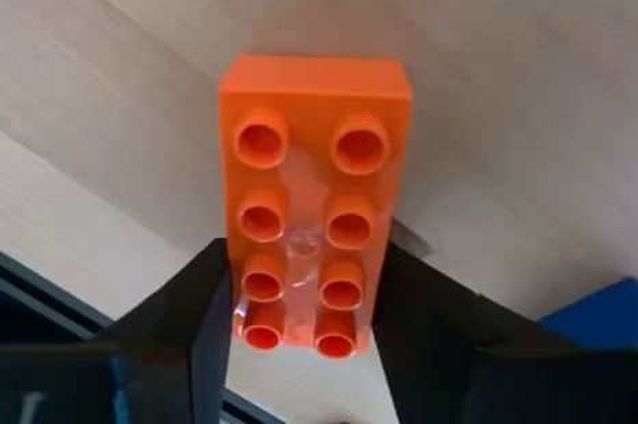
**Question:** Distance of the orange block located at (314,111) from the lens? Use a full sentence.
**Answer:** Measured from the camera, the orange block located at (314,111) is 7 cm away.

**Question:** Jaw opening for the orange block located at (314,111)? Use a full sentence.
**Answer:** Side to side, the width of the orange block located at (314,111) is about 3 cm.

